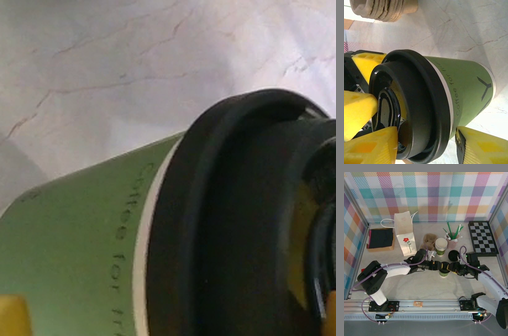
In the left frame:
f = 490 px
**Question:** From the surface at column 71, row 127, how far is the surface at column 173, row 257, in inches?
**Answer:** 4.9in

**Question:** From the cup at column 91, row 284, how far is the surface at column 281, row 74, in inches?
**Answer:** 10.5in

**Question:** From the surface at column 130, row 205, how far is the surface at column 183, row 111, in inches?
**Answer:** 6.1in

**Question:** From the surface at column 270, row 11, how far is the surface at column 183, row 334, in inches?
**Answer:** 11.8in

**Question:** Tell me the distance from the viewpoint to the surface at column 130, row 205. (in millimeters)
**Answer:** 108mm

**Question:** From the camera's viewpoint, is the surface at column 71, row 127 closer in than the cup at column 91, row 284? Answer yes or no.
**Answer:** no

